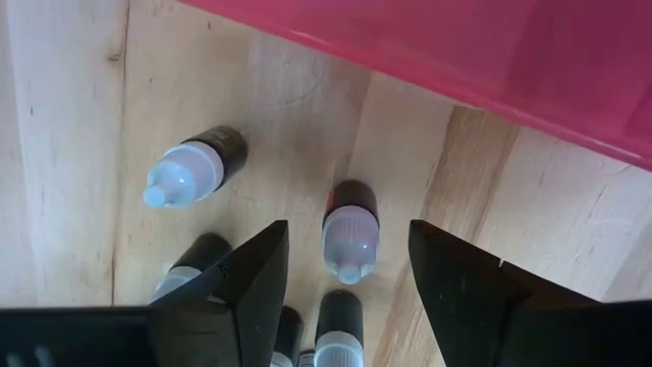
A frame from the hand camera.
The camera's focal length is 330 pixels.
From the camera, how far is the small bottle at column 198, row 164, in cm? About 9.3 cm.
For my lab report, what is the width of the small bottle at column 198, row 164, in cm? About 1.7 cm.
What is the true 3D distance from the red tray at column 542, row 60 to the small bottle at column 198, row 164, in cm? About 11.3 cm.
